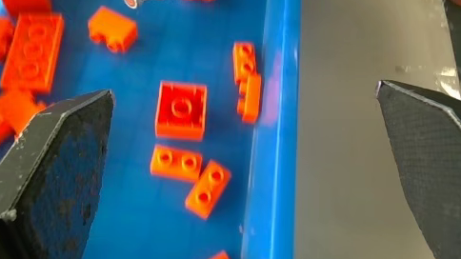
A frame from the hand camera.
Measured across, the orange brick located at column 210, row 185 comes to 15 mm.
Lengthwise, the orange brick located at column 210, row 185 comes in at around 30 mm.
